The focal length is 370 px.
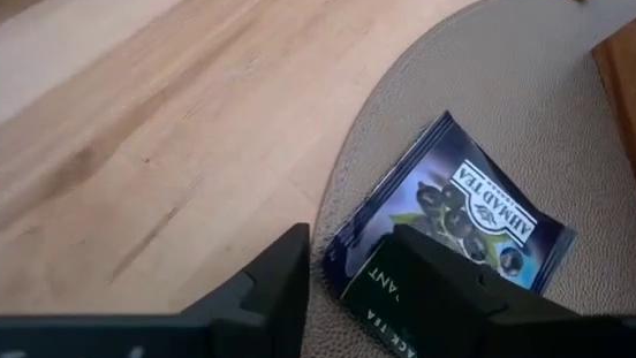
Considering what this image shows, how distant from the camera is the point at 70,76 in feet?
0.32

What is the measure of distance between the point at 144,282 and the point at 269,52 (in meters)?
0.08

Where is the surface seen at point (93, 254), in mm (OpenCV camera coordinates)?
(-53, 18, 88)

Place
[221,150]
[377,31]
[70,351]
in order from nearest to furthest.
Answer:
[70,351], [221,150], [377,31]

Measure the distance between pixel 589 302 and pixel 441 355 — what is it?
7.8 cm

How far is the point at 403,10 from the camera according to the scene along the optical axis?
0.462 ft

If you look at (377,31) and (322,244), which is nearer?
(322,244)

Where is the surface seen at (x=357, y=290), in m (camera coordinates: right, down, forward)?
(0.010, 0.028, 0.094)

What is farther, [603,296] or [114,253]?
[603,296]

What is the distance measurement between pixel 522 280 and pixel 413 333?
0.04 metres

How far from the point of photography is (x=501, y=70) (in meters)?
0.14

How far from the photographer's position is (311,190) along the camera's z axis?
108 mm

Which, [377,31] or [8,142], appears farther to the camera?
[377,31]

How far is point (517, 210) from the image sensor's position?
0.380ft

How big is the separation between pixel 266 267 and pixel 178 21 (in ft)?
0.27

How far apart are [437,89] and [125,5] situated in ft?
0.34

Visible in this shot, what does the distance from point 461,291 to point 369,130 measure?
63 millimetres

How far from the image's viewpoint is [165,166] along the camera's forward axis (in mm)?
99

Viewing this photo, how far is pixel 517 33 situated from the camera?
0.505 feet

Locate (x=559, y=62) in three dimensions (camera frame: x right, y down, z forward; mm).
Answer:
(100, -48, 153)

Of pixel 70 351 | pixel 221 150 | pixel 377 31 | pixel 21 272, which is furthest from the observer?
pixel 377 31

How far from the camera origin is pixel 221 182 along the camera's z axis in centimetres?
10.1

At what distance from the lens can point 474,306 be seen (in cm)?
6.1
